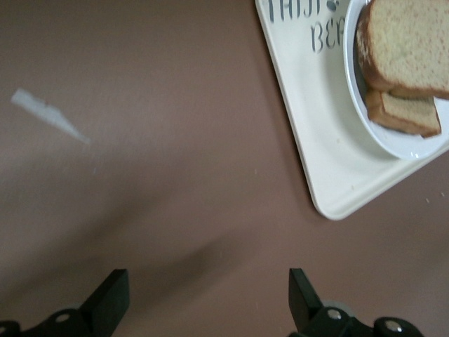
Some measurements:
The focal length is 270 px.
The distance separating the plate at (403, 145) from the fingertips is 0.288 m.
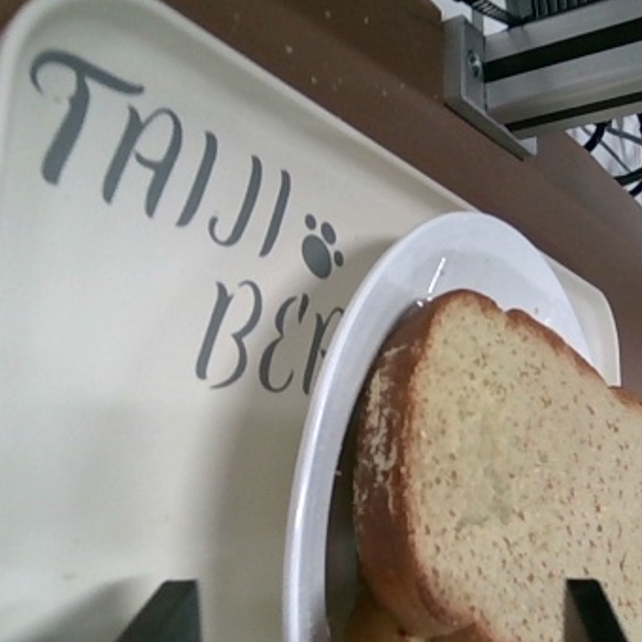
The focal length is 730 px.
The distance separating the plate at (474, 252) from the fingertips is 0.124 m.
